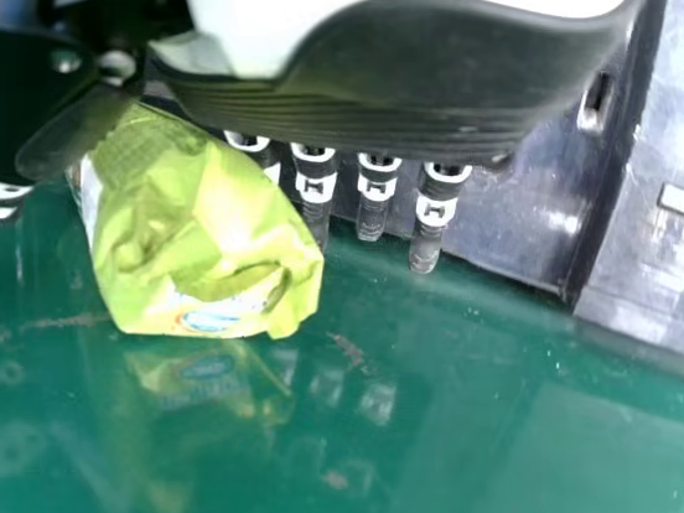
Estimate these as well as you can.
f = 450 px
Input: Compute the norm of the vector from the spot at pixel (388, 279) to the spot at pixel (402, 279). (Unit: centimeters) Answer in JSON.
Output: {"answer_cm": 0.6}
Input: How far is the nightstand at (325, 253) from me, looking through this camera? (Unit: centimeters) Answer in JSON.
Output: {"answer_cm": null}
